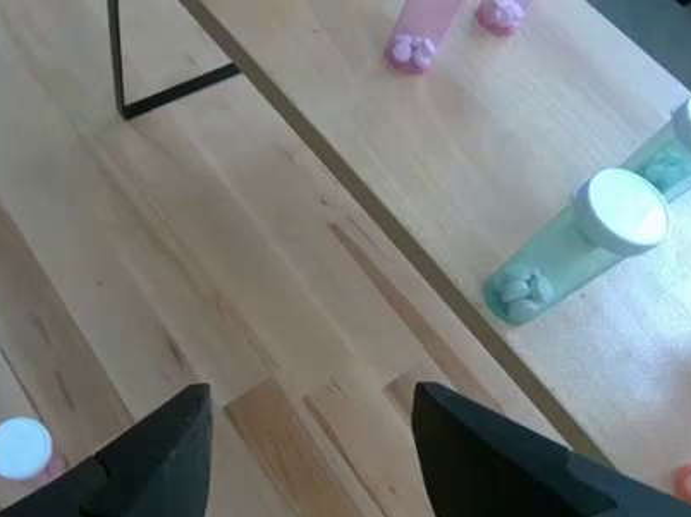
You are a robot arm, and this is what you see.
Query: left or right: which way does the pink bottle at (413, 24) go to reach the white cap at (619, 200)?
[1] left
[2] right
Result: 2
Query: If someone slid the white cap at (619, 200) over to the pink bottle at (413, 24), would it travel up or down in the frame?
[1] down
[2] up
Result: 2
Query: Looking at the gripper camera image, is the white cap at (619, 200) narrower than 1 centimeter?
[1] No
[2] Yes
Result: 1
Query: If someone dragged the white cap at (619, 200) to the pink bottle at (413, 24), would that drag bring the object closer to the camera or farther from it?
[1] farther
[2] closer
Result: 1
